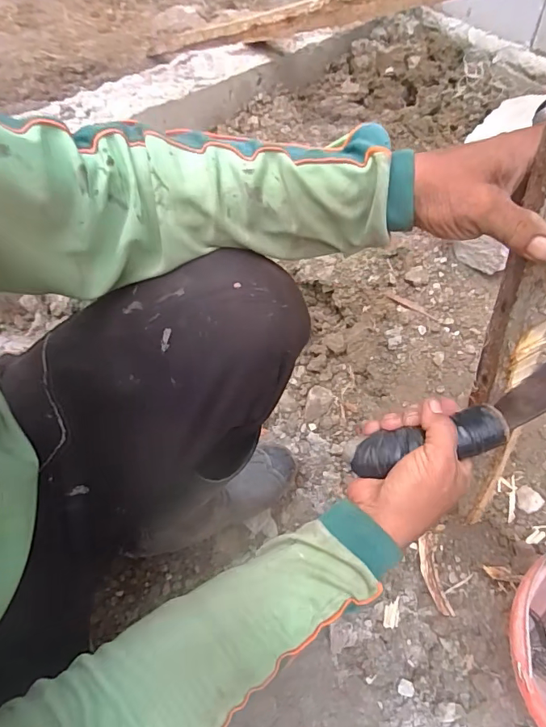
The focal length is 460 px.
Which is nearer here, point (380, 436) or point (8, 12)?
point (380, 436)

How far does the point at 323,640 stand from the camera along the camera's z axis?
59.7cm

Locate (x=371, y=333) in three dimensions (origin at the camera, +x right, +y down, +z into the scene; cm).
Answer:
(17.8, -4.6, 77.2)

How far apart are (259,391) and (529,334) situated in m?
0.233

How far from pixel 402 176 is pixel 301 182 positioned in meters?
0.072

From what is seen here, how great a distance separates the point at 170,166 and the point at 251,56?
91.8 cm

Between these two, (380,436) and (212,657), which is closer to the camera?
(212,657)

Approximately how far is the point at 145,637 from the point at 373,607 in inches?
16.15

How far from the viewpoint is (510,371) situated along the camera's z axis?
0.399 meters

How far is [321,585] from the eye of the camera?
31.0cm

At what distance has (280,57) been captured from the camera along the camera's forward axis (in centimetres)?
108.1

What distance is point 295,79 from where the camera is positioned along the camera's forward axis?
1.121 m

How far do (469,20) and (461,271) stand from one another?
664mm

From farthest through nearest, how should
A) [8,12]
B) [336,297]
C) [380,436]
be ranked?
1. [8,12]
2. [336,297]
3. [380,436]

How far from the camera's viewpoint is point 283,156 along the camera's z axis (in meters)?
0.334

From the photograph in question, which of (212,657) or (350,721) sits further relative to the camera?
(350,721)

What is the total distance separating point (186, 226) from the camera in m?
0.344

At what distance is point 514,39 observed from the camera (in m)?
0.963

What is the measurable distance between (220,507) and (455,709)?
41.3 cm

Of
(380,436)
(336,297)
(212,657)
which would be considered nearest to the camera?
(212,657)

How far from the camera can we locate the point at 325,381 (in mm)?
788

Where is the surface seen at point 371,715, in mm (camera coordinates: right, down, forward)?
(132, 461, 540)

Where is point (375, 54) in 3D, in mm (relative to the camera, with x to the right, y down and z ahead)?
(261, -726, 1129)
